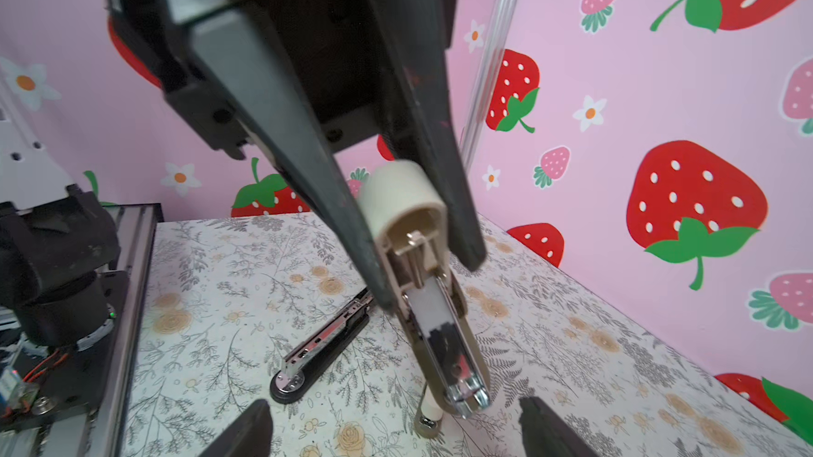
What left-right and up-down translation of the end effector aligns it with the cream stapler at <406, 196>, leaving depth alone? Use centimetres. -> 0 right, then 6 up
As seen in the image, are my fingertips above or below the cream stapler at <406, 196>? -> below
